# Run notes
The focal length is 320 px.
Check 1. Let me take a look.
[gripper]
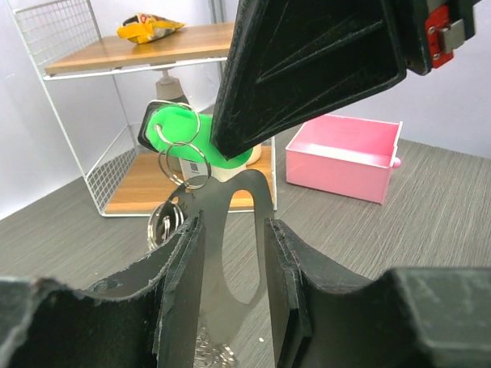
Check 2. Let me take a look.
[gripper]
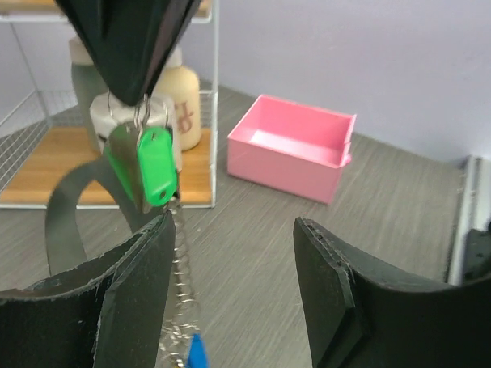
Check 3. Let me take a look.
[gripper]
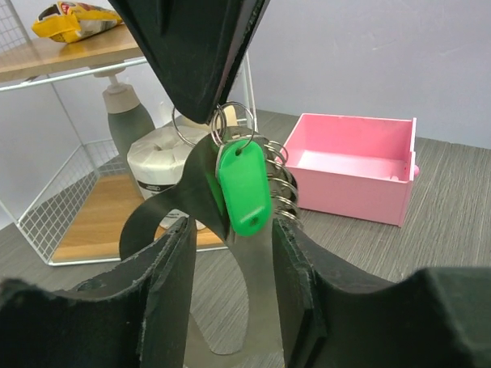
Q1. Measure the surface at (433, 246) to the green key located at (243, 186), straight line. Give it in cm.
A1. about 32.8 cm

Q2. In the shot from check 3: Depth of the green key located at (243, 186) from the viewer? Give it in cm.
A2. about 13.1 cm

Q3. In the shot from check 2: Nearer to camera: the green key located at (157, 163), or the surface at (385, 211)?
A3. the green key located at (157, 163)

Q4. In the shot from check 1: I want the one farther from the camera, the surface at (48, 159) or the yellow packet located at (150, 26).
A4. the surface at (48, 159)

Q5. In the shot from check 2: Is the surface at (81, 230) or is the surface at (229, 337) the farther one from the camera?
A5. the surface at (81, 230)

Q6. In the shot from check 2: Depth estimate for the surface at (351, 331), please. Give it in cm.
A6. about 8.0 cm

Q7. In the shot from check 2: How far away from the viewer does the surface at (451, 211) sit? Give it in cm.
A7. about 47.6 cm

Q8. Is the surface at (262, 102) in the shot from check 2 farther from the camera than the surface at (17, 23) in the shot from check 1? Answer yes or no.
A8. yes

